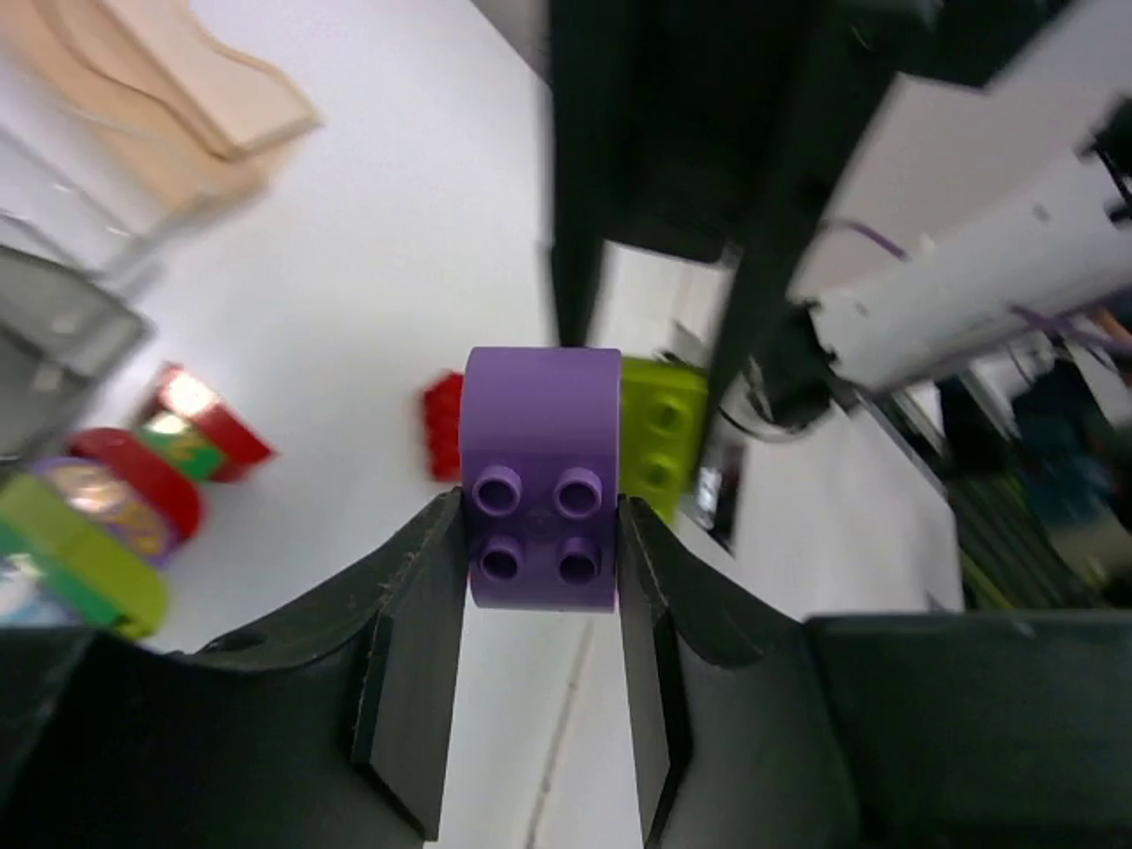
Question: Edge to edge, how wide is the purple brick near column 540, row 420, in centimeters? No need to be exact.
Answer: About 3 cm across.

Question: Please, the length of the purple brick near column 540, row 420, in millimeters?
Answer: Maybe 55 mm.

